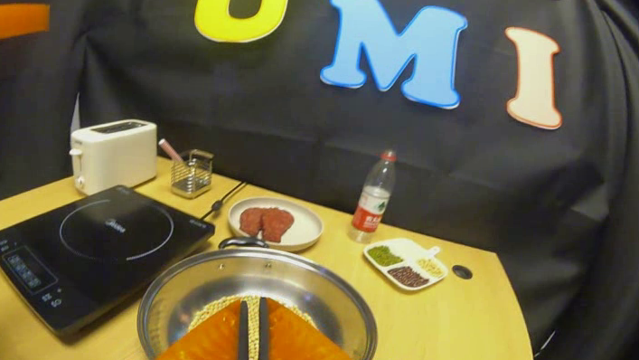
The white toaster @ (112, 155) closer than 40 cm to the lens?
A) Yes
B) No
B
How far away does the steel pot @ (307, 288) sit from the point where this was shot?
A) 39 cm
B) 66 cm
A
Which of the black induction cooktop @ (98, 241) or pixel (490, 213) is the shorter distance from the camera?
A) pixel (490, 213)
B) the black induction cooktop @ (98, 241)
B
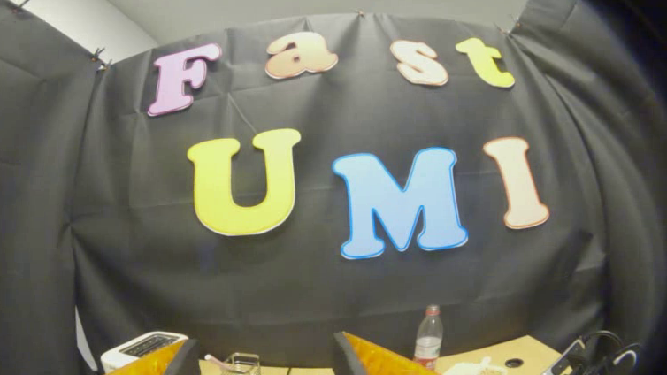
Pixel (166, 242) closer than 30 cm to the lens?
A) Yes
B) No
B
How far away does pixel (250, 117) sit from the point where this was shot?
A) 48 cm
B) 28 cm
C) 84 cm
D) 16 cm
C
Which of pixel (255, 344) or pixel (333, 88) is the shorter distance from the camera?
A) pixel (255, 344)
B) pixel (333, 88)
A
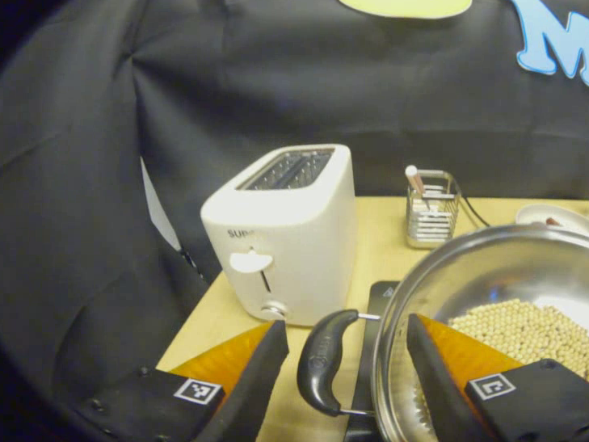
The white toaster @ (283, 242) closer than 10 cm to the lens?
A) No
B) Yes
A
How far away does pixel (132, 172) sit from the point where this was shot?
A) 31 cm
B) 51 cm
B
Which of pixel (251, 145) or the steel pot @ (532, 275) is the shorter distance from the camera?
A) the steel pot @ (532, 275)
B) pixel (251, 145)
A
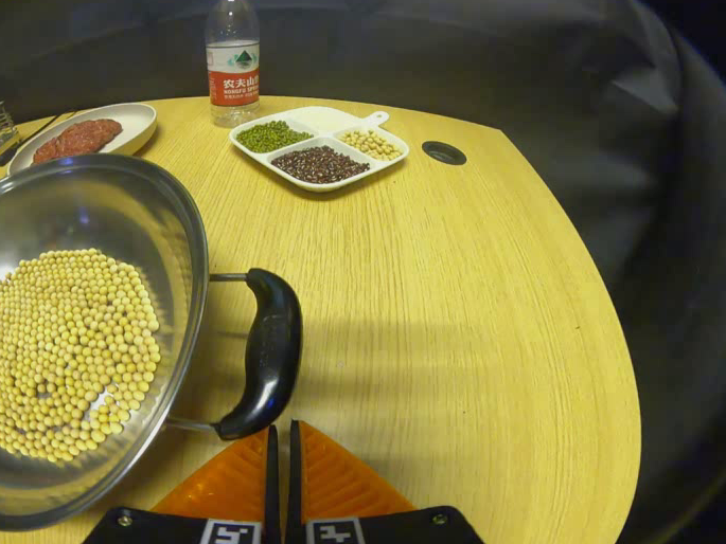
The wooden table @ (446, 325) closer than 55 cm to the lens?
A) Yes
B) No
A
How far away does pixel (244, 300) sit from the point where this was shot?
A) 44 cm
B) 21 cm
B
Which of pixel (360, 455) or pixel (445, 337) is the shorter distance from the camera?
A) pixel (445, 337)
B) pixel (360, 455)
B
